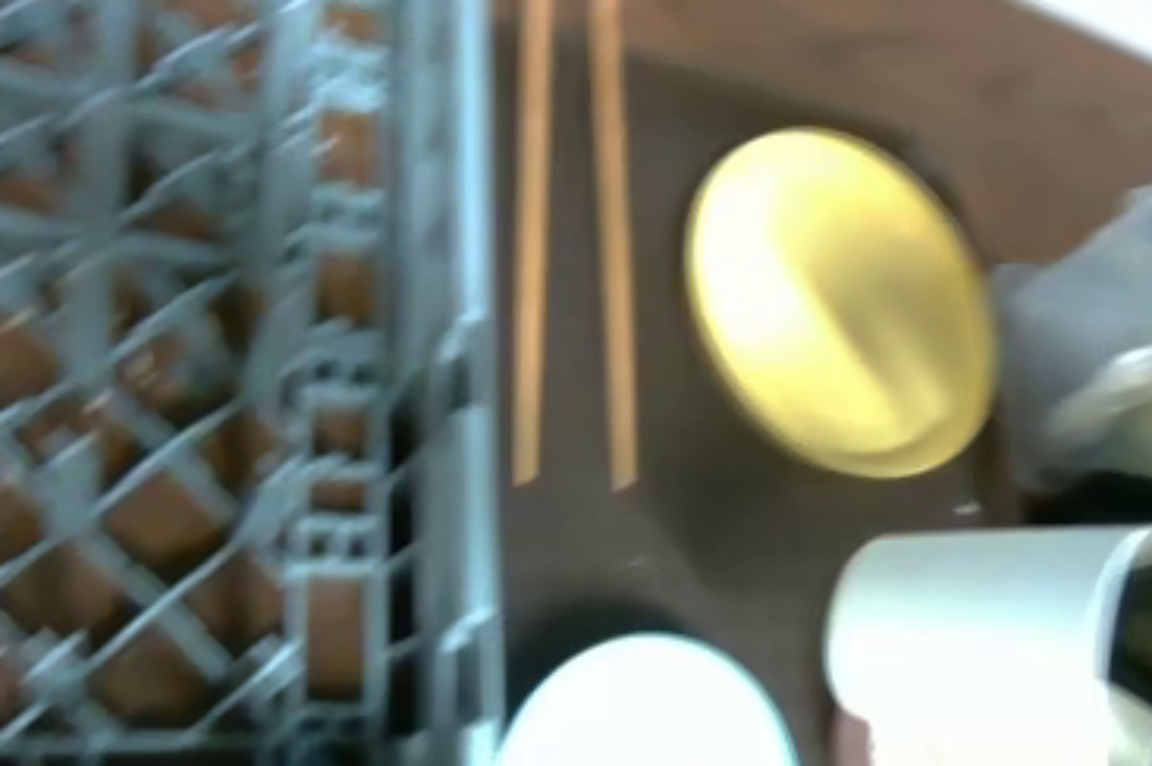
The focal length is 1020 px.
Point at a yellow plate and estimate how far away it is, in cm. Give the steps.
Pixel: (836, 293)
Endpoints: (757, 140), (921, 468)
Apparent span = sqrt((921 - 757)^2 + (468 - 140)^2) = 367 px
Physical span ≈ 18.3 cm
Depth = focal length * physical span / apparent span = 1020 * 18.3 / 367 = 50.9 cm
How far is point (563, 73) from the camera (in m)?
0.47
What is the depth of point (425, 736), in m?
0.32
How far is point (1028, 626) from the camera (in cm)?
32.6
